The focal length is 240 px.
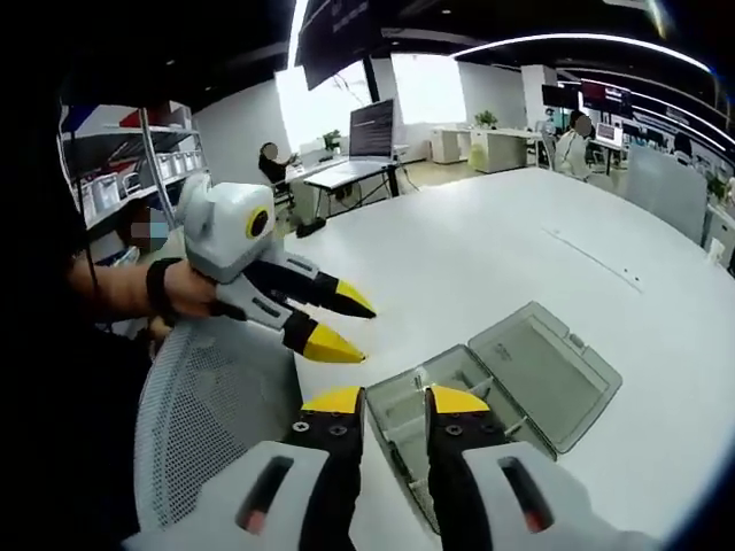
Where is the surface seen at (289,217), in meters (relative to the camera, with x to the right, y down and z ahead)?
(-1.508, -0.972, 3.508)

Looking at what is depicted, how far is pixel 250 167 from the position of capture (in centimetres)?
349.4

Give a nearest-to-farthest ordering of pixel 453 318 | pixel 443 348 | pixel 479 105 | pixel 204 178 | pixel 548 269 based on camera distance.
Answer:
pixel 204 178 < pixel 443 348 < pixel 453 318 < pixel 548 269 < pixel 479 105

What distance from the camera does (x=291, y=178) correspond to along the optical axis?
77.97 inches

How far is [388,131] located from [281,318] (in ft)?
2.610

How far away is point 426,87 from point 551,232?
4999mm

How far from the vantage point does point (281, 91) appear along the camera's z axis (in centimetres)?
296.9

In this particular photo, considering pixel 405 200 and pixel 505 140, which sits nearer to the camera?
pixel 405 200

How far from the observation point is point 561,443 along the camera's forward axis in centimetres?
13.1

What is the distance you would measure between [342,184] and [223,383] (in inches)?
26.36

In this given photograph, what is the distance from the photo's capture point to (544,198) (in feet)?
2.110

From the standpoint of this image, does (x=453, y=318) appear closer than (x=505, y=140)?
Yes

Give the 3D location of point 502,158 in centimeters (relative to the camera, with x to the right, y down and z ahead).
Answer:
(203.0, -210.9, 351.7)

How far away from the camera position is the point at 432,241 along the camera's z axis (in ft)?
1.710

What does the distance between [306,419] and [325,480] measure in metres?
0.033

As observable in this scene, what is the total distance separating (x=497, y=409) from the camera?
0.665ft

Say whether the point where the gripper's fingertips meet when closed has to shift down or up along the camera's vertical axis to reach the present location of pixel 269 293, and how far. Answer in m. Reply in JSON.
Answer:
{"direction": "up", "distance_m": 0.041}

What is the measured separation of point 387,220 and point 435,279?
0.987 ft

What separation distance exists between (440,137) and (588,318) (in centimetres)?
476.0

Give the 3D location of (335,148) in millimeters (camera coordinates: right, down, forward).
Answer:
(-590, -1534, 2506)

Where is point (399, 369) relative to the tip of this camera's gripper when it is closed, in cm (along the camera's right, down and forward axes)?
(0.5, 5.5, 15.7)

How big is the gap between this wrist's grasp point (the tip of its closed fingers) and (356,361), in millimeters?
69

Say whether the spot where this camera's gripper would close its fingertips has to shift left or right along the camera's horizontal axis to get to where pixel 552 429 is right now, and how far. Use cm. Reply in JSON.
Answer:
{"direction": "right", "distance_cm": 13.7}

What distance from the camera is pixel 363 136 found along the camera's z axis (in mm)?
882

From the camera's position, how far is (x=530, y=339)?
0.788 feet

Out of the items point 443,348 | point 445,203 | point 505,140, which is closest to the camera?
point 443,348

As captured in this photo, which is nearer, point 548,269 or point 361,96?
point 548,269
